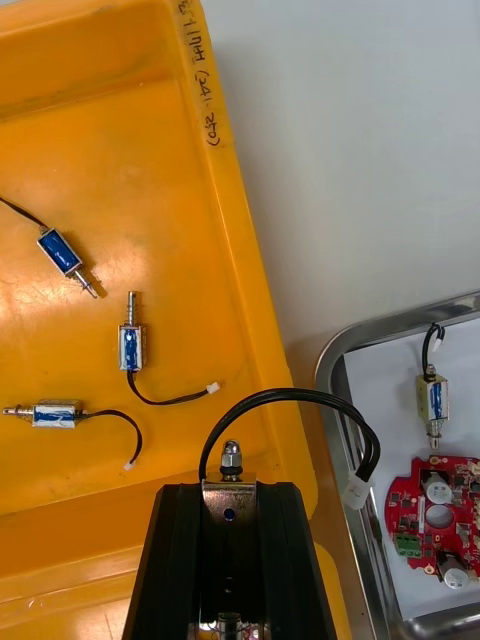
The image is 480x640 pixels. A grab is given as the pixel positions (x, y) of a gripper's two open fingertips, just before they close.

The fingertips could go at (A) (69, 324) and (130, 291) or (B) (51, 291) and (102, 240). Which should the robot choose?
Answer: B

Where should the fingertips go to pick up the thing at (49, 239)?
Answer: [[54, 282], [97, 248]]

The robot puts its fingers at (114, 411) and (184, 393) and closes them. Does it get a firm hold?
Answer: No

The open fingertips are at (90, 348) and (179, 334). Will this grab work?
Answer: Yes

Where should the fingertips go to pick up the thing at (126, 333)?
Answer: [[106, 353], [163, 346]]

